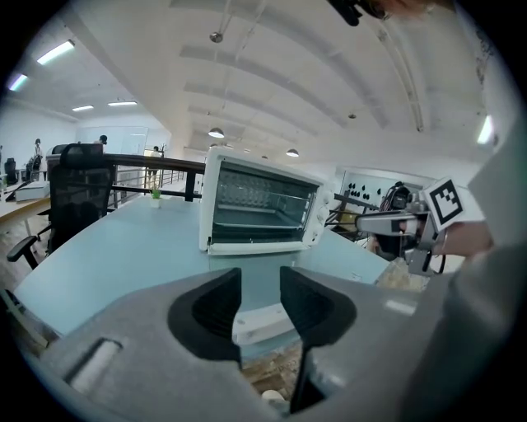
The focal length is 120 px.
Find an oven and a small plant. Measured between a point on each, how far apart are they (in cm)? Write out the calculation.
Oven: pixel (259, 210), depth ~ 57.2 cm
Small plant: pixel (156, 193), depth ~ 49.4 cm
Difference across the image ~ 51.2 cm
Depth difference = 57.2 - 49.4 = 7.8 cm
Distance = sqrt(difference across the image**2 + depth difference**2) = sqrt(51.2**2 + 7.8**2) = 51.8 cm
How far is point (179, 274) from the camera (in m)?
0.22
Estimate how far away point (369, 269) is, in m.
0.36
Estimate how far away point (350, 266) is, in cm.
36.9
